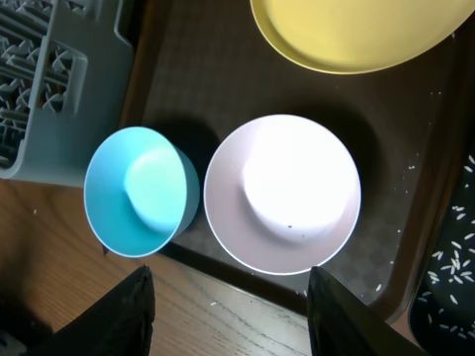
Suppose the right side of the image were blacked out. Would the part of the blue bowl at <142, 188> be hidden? No.
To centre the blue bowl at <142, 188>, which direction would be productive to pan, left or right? Left.
